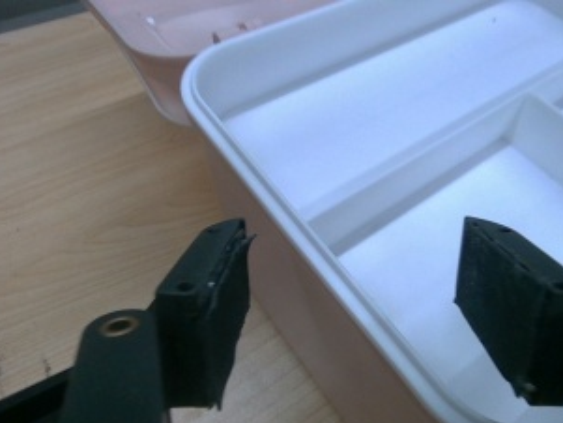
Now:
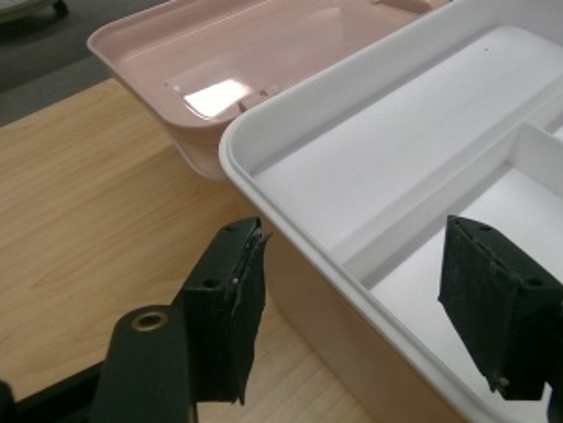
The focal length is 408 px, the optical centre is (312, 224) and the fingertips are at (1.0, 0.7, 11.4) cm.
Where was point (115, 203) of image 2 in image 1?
[81, 138]
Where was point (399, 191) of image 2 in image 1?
[383, 157]
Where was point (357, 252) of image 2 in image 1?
[326, 213]
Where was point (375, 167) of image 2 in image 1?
[360, 128]
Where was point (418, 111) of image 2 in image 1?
[414, 74]
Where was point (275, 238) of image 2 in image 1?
[238, 191]
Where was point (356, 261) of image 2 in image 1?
[325, 223]
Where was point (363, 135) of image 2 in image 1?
[351, 93]
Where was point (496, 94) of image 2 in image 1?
[500, 67]
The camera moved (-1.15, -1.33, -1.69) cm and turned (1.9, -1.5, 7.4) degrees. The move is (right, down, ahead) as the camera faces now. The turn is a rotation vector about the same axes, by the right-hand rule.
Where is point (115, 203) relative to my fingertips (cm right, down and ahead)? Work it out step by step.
Match in image 1: (81, 138)
Lens distortion: small
With the camera's turn undone = (81, 138) rotated by (-1.9, 1.5, -7.4) degrees = (88, 182)
Disparity in x = 88 - 115 = -27 px
Pixels from centre = 88 - 312 = -224 px
Depth = (focal length * move right - pixels from centre * move ahead) / disparity = (408 * (-1.15) - (-224) * (-1.69)) / (-27) = (-469.2 - 378.56) / (-27) = -847.76 / (-27) = 31.4 cm
Right of the camera: about -15.4 cm
Down from the camera: about -1.7 cm
Offset = (right, down, depth) - fingertips = (-15.4, -1.7, 31.4) - (1.0, 0.7, 11.4) = (-16.4, -2.4, 20.0) cm
Is that point where the fingertips would close? no
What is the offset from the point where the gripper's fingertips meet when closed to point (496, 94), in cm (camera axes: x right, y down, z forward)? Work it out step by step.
Match in image 1: (500, 67)
Lens distortion: small
With the camera's turn undone = (500, 67) rotated by (-1.9, 1.5, -7.4) degrees = (489, 57)
Disparity in y = 57 - 94 = -37 px
Pixels from centre = 57 - 224 = -167 px
Depth = (focal length * move down - pixels from centre * move ahead) / disparity = (408 * (-1.33) - (-167) * (-1.69)) / (-37) = (-542.64 - 282.23) / (-37) = -824.87 / (-37) = 22.3 cm
Right of the camera = (x - centre x) * depth / focal length = (496 - 312) * 22.3 / 408 = 10.1 cm
Down from the camera = (y - centre y) * depth / focal length = (94 - 224) * 22.3 / 408 = -7.1 cm
Offset = (right, down, depth) - fingertips = (10.1, -7.1, 22.3) - (1.0, 0.7, 11.4) = (9.1, -7.8, 10.9) cm
Is that point where the fingertips would close? no
